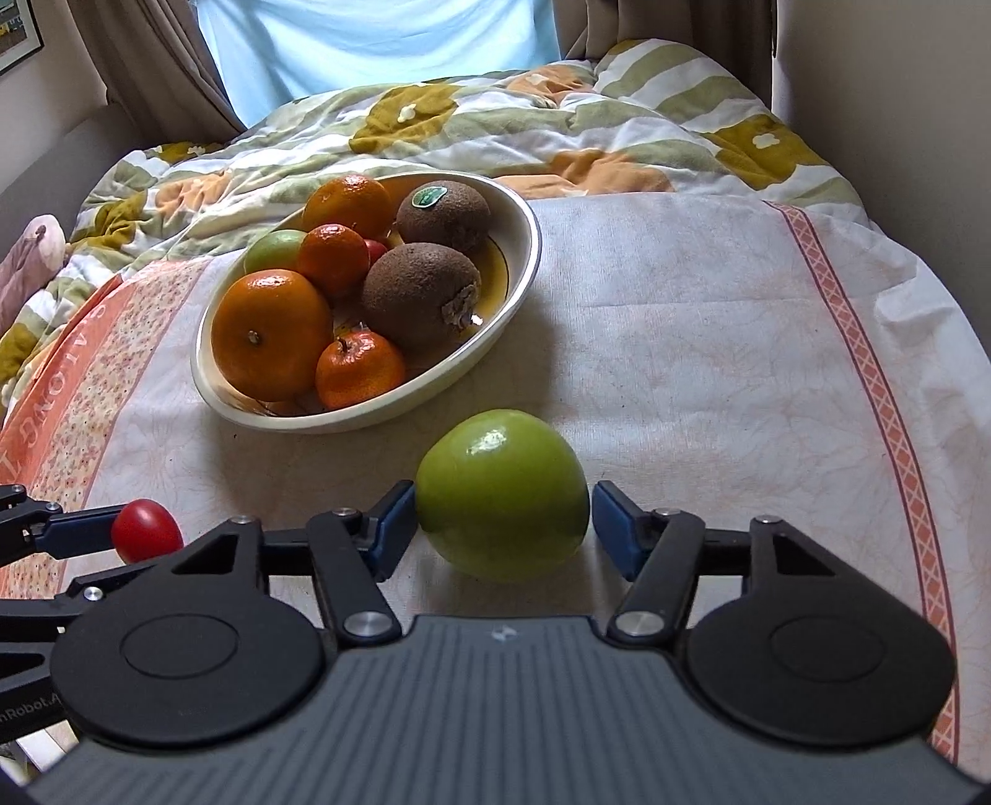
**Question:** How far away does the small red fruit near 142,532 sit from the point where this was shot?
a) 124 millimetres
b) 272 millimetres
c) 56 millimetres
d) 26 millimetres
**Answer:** a) 124 millimetres

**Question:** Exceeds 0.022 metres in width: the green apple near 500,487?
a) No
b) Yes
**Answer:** b) Yes

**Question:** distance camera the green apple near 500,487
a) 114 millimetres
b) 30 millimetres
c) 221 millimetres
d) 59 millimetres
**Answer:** a) 114 millimetres

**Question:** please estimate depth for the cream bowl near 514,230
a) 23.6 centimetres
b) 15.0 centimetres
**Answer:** a) 23.6 centimetres

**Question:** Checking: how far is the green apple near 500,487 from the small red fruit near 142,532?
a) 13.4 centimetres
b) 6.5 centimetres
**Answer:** a) 13.4 centimetres

